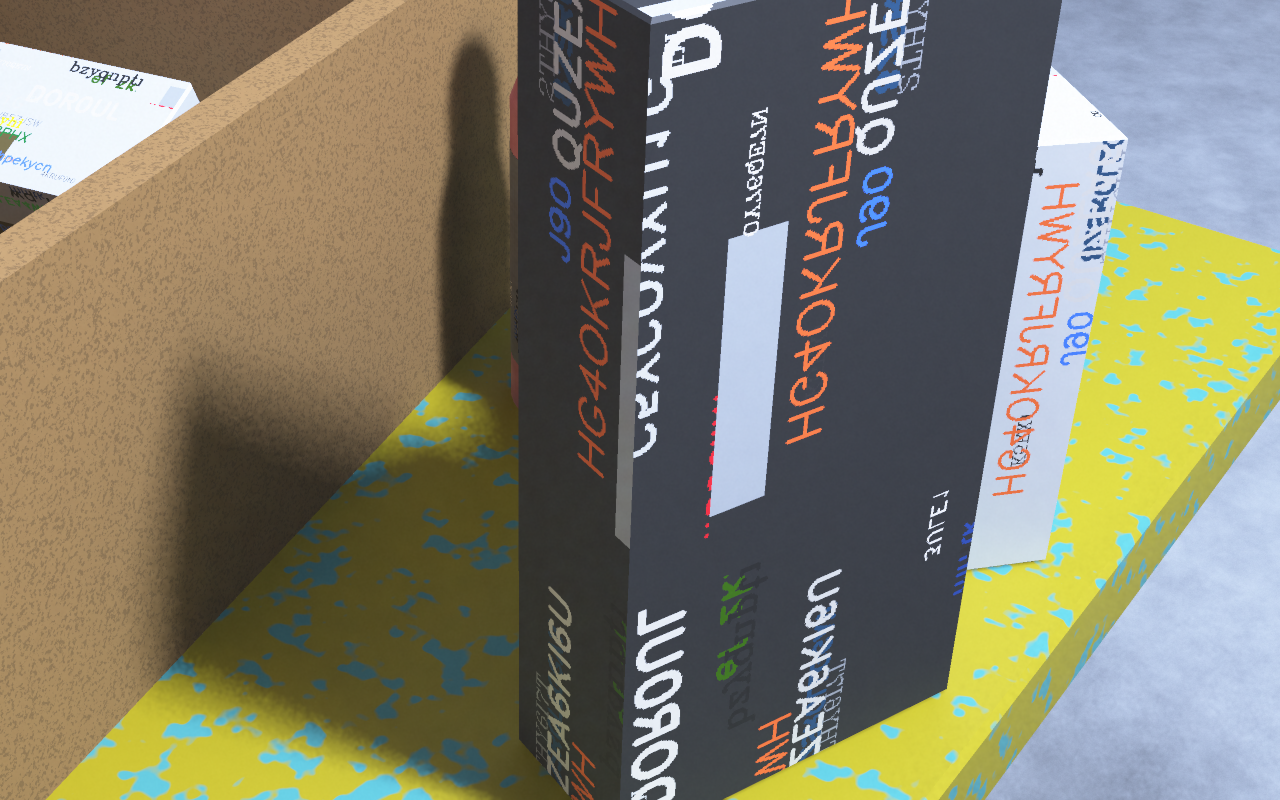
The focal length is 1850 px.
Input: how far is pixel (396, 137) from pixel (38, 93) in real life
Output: About 10 cm
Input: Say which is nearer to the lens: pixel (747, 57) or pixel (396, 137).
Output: Pixel (747, 57)
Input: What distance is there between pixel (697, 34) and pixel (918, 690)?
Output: About 19 cm
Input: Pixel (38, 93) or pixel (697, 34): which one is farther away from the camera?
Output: Pixel (38, 93)
